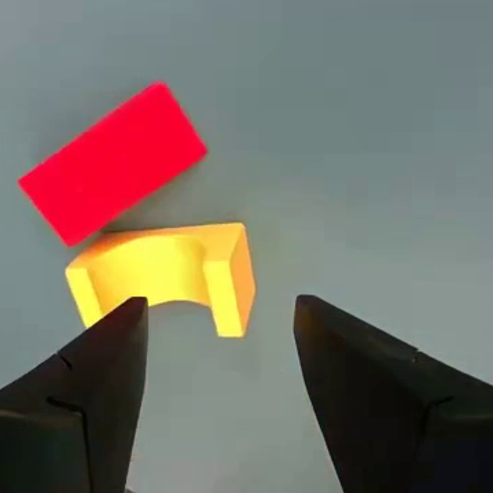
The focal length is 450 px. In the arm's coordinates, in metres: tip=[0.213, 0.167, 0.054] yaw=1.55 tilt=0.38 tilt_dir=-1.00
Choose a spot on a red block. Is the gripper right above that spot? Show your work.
Red block: pixel (113, 162)
Spot straight below the gripper: (273, 213)
Error right in the picture ≈ -0.053 m
Error up in the picture ≈ 0.017 m
Picture right, in the arm's axes = (cos(yaw), sin(yaw)) = (cos(1.55), sin(1.55)) = (0.021, 1.000)
Picture up, in the arm's axes = (-sin(yaw), cos(yaw)) = (-1.000, 0.021)
Move = error right * picture right + error up * picture up = -0.053 * (0.021, 1.000) + 0.017 * (-1.000, 0.021) = (-0.018, -0.053) m
Goal = tip + move = (0.213, 0.167) + (-0.018, -0.053) = (0.195, 0.114) m
Length of the move = sqrt((-0.018)^2 + (-0.053)^2) = 0.056 m
Lined up (within 0.02 m)? 0.056 >= 0.02, so no
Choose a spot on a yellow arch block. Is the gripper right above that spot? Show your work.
Yellow arch block: pixel (164, 275)
Spot straight below the gripper: (273, 213)
Error right in the picture ≈ -0.035 m
Error up in the picture ≈ -0.022 m
Picture right, in the arm's axes = (cos(yaw), sin(yaw)) = (cos(1.55), sin(1.55)) = (0.021, 1.000)
Picture up, in the arm's axes = (-sin(yaw), cos(yaw)) = (-1.000, 0.021)
Move = error right * picture right + error up * picture up = -0.035 * (0.021, 1.000) + (-0.022) * (-1.000, 0.021) = (0.021, -0.035) m
Goal = tip + move = (0.213, 0.167) + (0.021, -0.035) = (0.234, 0.132) m
Length of the move = sqrt(0.021^2 + (-0.035)^2) = 0.041 m
Lined up (within 0.02 m)? 0.041 >= 0.02, so no
